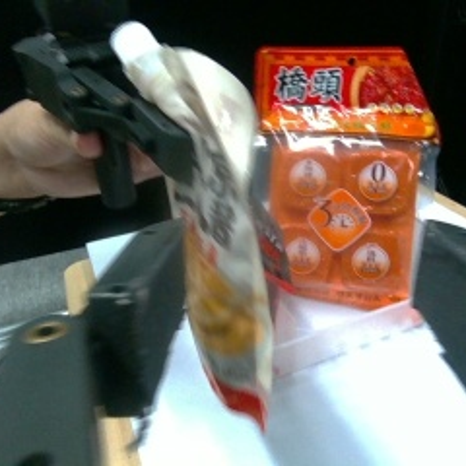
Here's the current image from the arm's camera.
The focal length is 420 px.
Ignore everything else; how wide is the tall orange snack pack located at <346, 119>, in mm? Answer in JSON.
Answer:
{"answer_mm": 163}
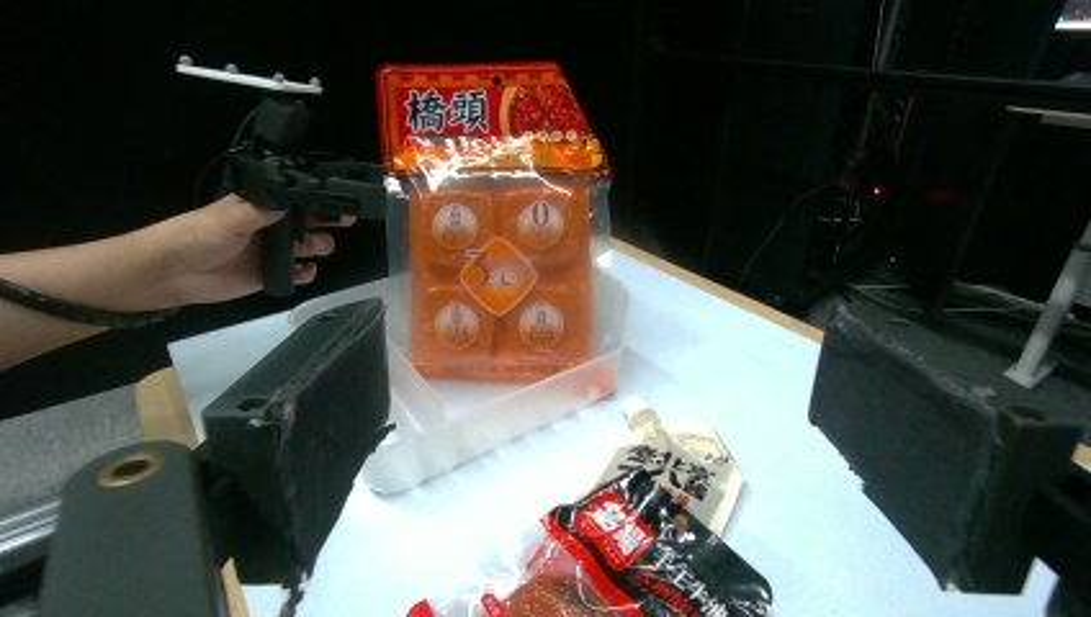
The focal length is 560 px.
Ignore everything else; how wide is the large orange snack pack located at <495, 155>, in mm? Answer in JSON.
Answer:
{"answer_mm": 177}
